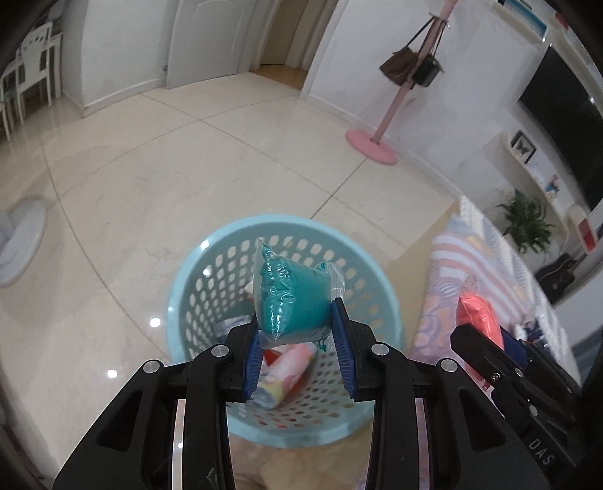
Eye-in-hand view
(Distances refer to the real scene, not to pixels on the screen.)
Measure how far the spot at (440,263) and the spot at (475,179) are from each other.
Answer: 1505 mm
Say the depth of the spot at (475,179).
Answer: 1249 mm
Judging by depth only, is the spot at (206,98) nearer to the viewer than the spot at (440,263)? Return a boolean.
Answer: false
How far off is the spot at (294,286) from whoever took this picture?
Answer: 97 mm
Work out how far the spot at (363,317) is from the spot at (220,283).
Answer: 207 mm
